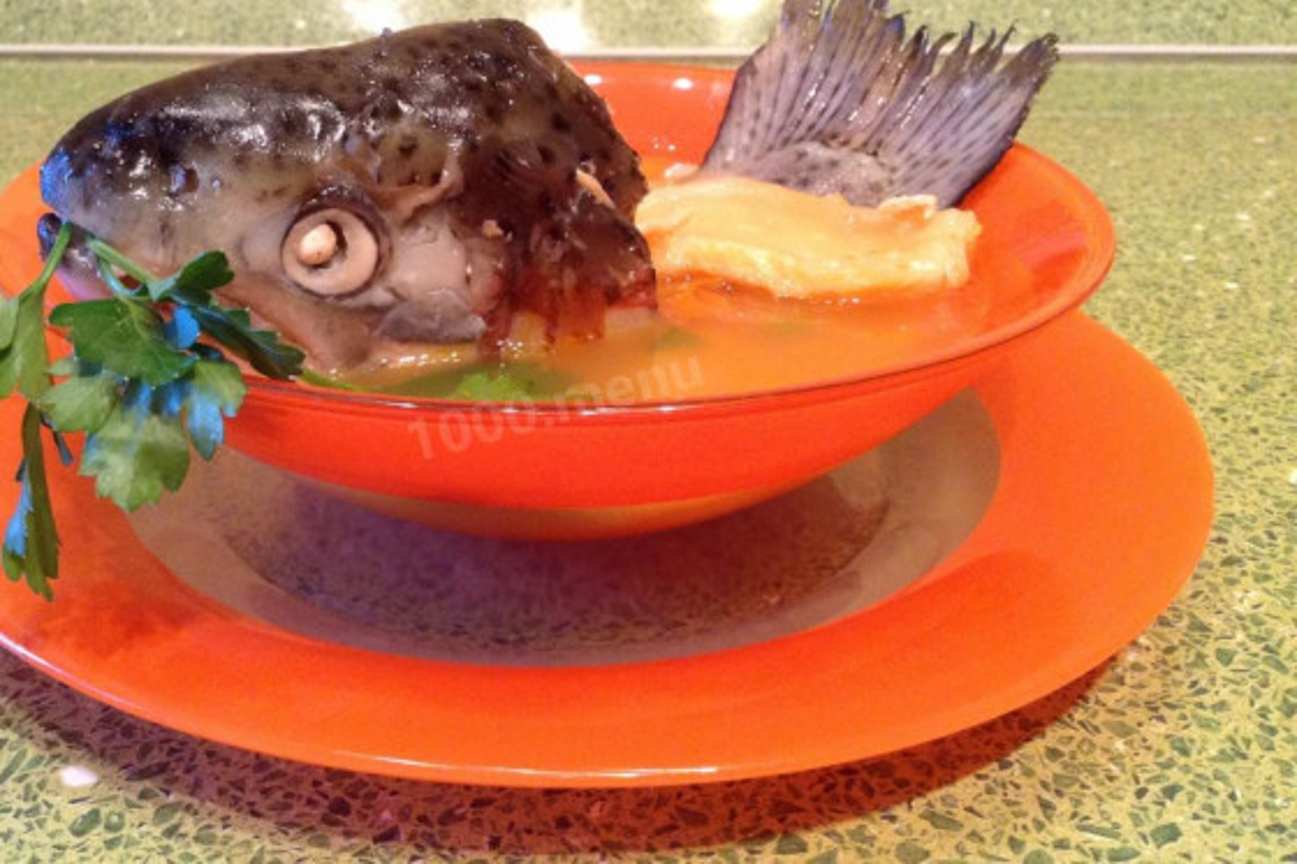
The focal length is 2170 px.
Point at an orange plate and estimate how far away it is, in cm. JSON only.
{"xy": [638, 723], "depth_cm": 34.4}
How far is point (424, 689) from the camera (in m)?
0.354
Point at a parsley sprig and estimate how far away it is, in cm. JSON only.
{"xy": [98, 392], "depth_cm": 34.8}
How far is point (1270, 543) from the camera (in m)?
0.424
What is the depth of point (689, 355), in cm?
41.5
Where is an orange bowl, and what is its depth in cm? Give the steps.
Location: (668, 434)
Endpoints: (1, 286), (1103, 276)
Span in the image = √((1103 - 1)² + (286 - 276)²) = 1102 px
True span ≈ 18.7 cm
Distance = focal length × true span / span in the image = 2170 × 18.7 / 1102 = 36.8 cm
